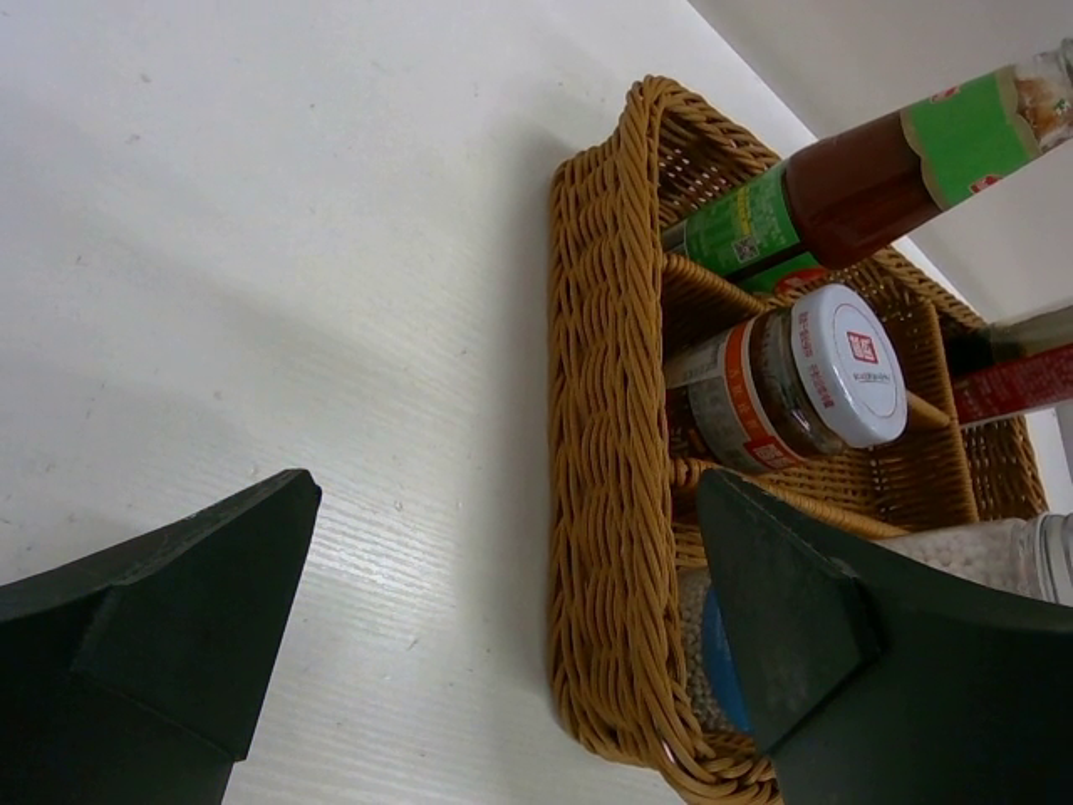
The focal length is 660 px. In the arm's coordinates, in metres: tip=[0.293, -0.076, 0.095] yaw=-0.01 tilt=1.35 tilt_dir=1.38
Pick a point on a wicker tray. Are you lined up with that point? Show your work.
Wicker tray: at (627, 302)
Where the gripper would land if lowered vertically: (352, 545)
Gap right in the picture ≈ 0.072 m
Gap up in the picture ≈ 0.089 m
Picture right, in the arm's axes = (cos(yaw), sin(yaw)) = (cos(-0.01), sin(-0.01)) = (1.000, -0.010)
Picture up, in the arm's axes = (-sin(yaw), cos(yaw)) = (0.010, 1.000)
Move = gap right × picture right + gap up × picture up = 0.072 × (1.000, -0.010) + 0.089 × (0.010, 1.000) = (0.073, 0.088) m
Target = tip + move = (0.293, -0.076) + (0.073, 0.088) = (0.366, 0.012) m
Distance to move = √(0.073² + 0.088²) = 0.114 m
Lined up (within 0.02 m)? 0.114 ≥ 0.02, so no
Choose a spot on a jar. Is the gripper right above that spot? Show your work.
Jar: at (798, 384)
Where the gripper would land if lowered vertically: (352, 545)
Gap right in the picture ≈ 0.118 m
Gap up in the picture ≈ 0.055 m
Picture right, in the arm's axes = (cos(yaw), sin(yaw)) = (cos(-0.01), sin(-0.01)) = (1.000, -0.010)
Picture up, in the arm's axes = (-sin(yaw), cos(yaw)) = (0.010, 1.000)
Move = gap right × picture right + gap up × picture up = 0.118 × (1.000, -0.010) + 0.055 × (0.010, 1.000) = (0.119, 0.054) m
Target = tip + move = (0.293, -0.076) + (0.119, 0.054) = (0.412, -0.022) m
Distance to move = √(0.119² + 0.054²) = 0.131 m
Lined up (within 0.02 m)? 0.131 ≥ 0.02, so no
